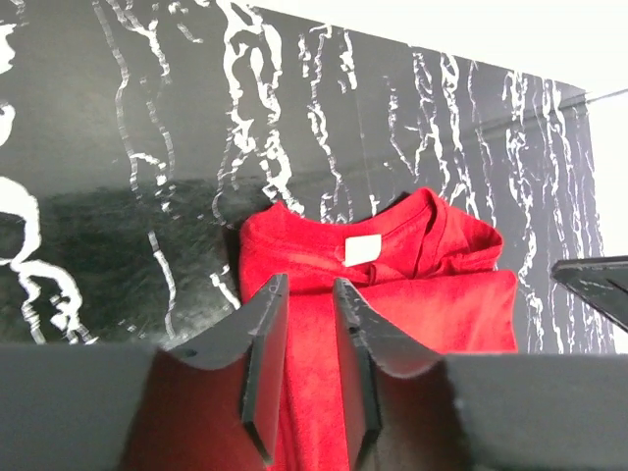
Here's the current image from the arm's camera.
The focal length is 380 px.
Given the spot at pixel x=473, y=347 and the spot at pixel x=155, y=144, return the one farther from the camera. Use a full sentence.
Between the spot at pixel x=473, y=347 and the spot at pixel x=155, y=144, the greater distance from the camera belongs to the spot at pixel x=473, y=347.
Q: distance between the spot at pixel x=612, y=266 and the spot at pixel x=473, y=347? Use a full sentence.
The spot at pixel x=612, y=266 and the spot at pixel x=473, y=347 sit about 0.117 m from each other.
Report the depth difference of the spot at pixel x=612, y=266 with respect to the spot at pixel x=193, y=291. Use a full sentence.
Compared with the spot at pixel x=193, y=291, the spot at pixel x=612, y=266 is farther from the lens by 0.076 m.
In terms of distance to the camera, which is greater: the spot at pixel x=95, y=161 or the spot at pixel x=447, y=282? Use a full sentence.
Of the spot at pixel x=95, y=161 and the spot at pixel x=447, y=282, the more distant from the viewpoint is the spot at pixel x=447, y=282.
